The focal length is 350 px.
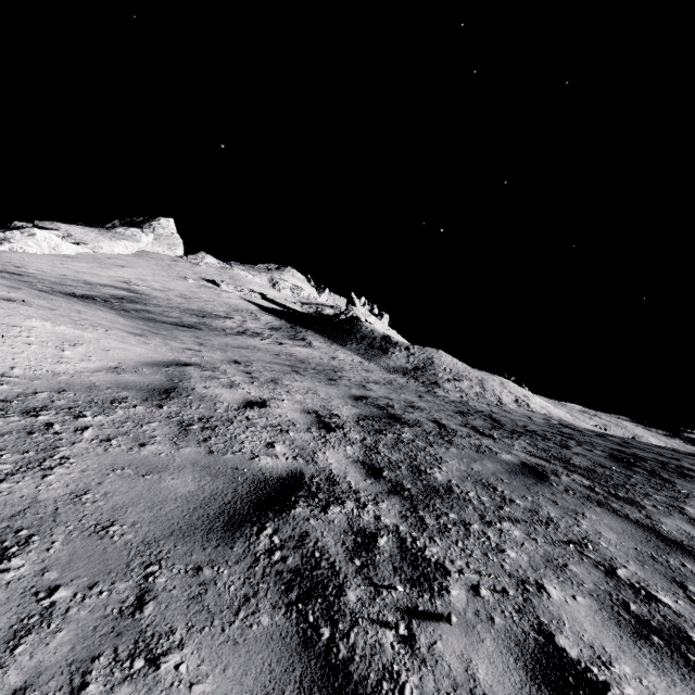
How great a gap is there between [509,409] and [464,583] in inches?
717

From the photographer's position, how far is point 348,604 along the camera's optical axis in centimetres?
178

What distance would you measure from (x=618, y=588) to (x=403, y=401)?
24.2 ft

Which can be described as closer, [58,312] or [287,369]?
[58,312]

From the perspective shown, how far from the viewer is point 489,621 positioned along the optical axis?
1896 mm

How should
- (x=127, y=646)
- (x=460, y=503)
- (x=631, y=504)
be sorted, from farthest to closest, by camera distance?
(x=631, y=504) → (x=460, y=503) → (x=127, y=646)

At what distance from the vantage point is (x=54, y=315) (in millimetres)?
6070

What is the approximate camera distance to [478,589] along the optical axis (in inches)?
84.7

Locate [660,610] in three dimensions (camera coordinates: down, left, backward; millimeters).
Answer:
(1778, -2115, -2346)

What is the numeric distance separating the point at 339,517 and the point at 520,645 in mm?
1268

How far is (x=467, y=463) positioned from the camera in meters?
4.77

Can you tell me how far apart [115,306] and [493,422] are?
16.1m

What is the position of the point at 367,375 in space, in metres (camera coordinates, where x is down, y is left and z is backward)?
(1.31, -0.95, -16.41)

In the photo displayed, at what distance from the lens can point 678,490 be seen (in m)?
5.68

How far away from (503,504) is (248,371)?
527cm

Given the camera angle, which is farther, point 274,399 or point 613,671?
point 274,399

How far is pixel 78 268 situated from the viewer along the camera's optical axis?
78.2 ft

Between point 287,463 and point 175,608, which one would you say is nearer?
point 175,608

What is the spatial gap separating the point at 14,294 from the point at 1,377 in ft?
15.0

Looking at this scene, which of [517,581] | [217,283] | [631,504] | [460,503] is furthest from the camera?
[217,283]

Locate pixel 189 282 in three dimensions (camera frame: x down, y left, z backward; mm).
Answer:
(-6328, 15474, -34031)

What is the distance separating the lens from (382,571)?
211 cm

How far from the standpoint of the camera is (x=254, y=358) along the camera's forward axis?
34.7 feet
